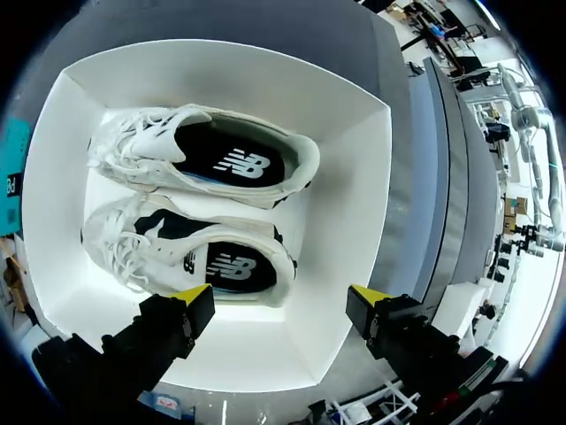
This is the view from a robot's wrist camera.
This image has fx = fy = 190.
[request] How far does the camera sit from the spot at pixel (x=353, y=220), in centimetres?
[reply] Depth: 17.0 centimetres.
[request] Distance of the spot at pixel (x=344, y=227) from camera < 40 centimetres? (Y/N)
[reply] Y
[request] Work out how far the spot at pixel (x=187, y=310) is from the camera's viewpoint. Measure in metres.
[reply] Its depth is about 0.068 metres.
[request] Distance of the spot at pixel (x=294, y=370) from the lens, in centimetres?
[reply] About 16.8 centimetres from the camera.
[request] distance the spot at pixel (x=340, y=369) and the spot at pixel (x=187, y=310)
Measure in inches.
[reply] It comes to 23.2 inches.
